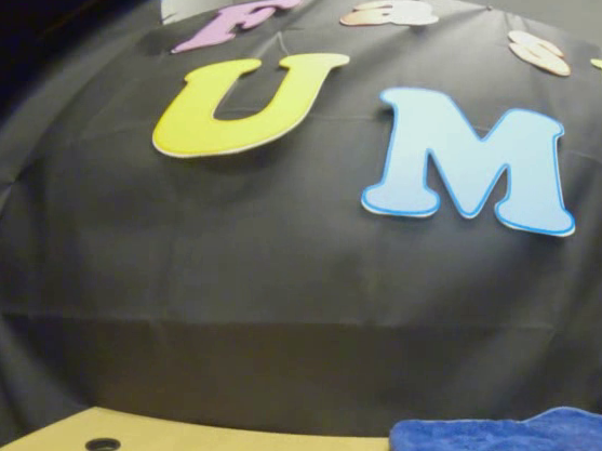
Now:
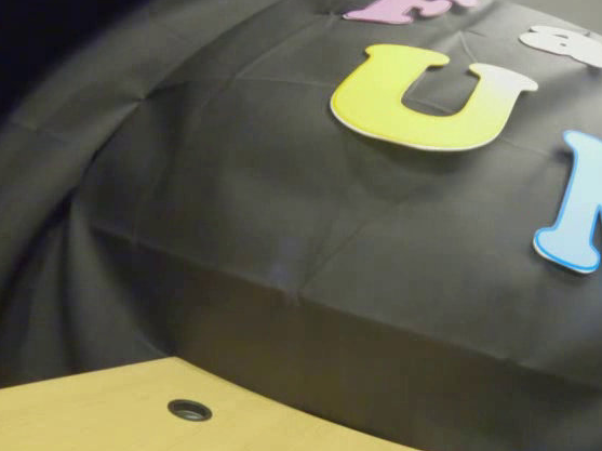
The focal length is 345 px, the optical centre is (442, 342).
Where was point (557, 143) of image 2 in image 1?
[377, 104]
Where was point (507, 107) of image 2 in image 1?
[315, 86]
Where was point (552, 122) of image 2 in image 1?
[373, 87]
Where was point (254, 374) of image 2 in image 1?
[156, 403]
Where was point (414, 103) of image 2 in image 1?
[227, 112]
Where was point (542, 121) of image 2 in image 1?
[361, 89]
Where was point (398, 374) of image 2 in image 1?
[269, 367]
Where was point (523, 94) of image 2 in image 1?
[335, 70]
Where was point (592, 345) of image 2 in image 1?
[457, 287]
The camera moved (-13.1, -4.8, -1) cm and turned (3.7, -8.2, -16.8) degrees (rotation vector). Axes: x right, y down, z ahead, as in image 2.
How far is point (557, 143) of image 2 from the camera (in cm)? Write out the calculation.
Same point in image 1: (377, 104)
Lens distortion: too large to triangulate
Estimated depth ≈ 52.7 cm
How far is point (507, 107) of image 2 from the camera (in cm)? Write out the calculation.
Same point in image 1: (315, 86)
Lens distortion: too large to triangulate
Estimated depth ≈ 50.7 cm
